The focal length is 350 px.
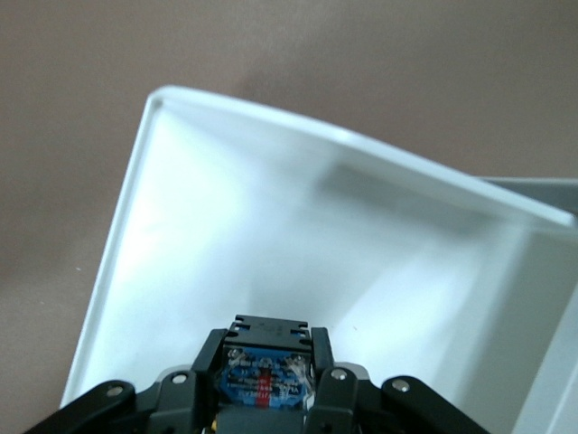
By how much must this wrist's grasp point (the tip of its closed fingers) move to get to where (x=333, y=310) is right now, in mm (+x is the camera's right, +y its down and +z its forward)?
(34, -9, 27)

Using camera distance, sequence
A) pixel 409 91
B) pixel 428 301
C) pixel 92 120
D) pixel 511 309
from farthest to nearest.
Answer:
pixel 409 91
pixel 92 120
pixel 428 301
pixel 511 309

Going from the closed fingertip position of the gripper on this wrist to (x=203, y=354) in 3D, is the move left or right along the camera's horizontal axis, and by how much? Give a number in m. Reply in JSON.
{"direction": "left", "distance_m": 0.023}

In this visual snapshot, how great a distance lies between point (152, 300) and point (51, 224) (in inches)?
4.57

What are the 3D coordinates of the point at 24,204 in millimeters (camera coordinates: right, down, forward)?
(-183, -9, 238)

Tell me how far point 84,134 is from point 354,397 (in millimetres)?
235

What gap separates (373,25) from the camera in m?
0.251

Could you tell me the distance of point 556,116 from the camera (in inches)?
11.11

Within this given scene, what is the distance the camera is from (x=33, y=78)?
0.227 metres

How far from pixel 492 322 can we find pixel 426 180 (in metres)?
0.085

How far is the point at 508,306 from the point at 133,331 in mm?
194

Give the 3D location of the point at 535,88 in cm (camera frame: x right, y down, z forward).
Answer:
(19.4, -10.4, 27.6)

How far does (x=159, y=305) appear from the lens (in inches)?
7.32

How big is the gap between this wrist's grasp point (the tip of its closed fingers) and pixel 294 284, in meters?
0.037

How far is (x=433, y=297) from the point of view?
192 millimetres

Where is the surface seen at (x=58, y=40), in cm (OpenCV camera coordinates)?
(-15.2, -11.6, 22.6)

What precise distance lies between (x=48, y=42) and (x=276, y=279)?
0.213 metres

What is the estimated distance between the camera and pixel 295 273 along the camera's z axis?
189mm

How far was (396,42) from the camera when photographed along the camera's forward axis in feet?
0.838

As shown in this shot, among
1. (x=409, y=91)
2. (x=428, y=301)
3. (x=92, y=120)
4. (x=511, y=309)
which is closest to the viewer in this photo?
(x=511, y=309)

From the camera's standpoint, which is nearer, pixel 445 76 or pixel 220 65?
pixel 220 65

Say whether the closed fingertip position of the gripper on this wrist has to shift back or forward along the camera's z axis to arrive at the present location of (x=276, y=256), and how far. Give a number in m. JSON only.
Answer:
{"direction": "forward", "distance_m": 0.024}

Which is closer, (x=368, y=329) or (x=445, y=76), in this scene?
(x=368, y=329)

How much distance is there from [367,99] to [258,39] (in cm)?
8.8

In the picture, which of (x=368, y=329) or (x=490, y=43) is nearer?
(x=368, y=329)

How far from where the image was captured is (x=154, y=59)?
23.5 centimetres

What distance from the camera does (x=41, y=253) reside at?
0.243 m
